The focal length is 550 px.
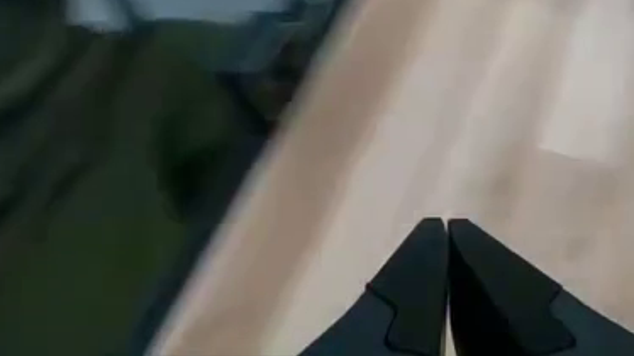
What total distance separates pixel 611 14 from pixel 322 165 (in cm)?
19.9

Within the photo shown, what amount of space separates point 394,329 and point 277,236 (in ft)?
0.765

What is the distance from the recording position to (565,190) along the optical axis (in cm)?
26.6

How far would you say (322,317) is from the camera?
267 mm

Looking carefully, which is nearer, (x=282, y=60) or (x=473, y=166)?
(x=473, y=166)

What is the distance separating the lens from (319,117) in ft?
1.062

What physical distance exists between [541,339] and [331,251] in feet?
0.737

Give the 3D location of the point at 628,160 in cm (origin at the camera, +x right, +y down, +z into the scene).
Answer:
(16.2, -0.9, 26.6)

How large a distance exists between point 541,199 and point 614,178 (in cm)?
3.9

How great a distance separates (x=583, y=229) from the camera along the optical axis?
0.255 metres

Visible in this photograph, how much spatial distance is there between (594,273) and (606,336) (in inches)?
8.33

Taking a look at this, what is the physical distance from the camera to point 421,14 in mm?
345

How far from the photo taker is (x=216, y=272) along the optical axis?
0.292 metres

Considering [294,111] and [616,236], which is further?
[294,111]

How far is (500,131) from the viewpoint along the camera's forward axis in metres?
0.291

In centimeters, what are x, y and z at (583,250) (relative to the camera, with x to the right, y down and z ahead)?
(12.9, 3.5, 25.1)

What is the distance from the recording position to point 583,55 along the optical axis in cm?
30.2

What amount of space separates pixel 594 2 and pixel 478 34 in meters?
0.077

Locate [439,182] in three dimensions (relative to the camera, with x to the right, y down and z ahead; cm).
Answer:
(6.6, 0.2, 28.6)

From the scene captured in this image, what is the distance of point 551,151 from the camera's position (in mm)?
278

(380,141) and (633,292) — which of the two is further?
(380,141)
